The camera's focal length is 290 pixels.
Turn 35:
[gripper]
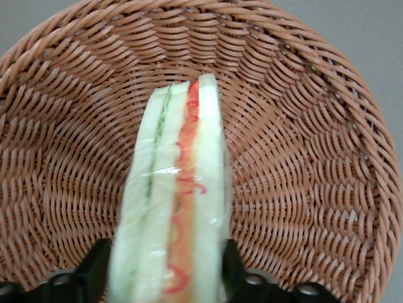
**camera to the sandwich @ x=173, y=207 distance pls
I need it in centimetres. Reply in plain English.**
The range from the camera to the sandwich @ x=173, y=207 is 14.0cm.

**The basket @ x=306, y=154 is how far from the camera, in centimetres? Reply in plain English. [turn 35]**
The basket @ x=306, y=154 appears at a camera distance of 22.4cm.

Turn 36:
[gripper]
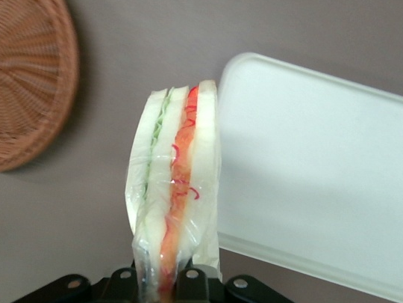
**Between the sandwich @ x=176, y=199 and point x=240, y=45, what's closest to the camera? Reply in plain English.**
Between the sandwich @ x=176, y=199 and point x=240, y=45, the lens is nearest to the sandwich @ x=176, y=199.

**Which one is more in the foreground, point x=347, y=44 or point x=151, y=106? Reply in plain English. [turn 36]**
Point x=347, y=44 and point x=151, y=106 differ in depth, and the closer of them is point x=151, y=106.

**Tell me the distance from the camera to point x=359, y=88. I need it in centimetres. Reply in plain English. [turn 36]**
The distance between the camera and point x=359, y=88 comes out to 38.0cm.

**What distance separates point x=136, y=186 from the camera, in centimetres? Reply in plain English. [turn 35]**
Looking through the camera, point x=136, y=186 is about 14.8cm away.

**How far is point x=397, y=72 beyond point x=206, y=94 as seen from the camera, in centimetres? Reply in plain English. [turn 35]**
Depth-wise, point x=397, y=72 exceeds point x=206, y=94 by 6.0cm.

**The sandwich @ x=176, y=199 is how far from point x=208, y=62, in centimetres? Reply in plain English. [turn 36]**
The direct distance between point x=208, y=62 and the sandwich @ x=176, y=199 works out to 28.6cm.

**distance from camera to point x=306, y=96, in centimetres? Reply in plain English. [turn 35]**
Looking through the camera, point x=306, y=96 is about 19.6cm away.

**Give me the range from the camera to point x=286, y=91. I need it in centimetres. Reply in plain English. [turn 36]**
The estimated depth of point x=286, y=91 from the camera is 38.6cm.

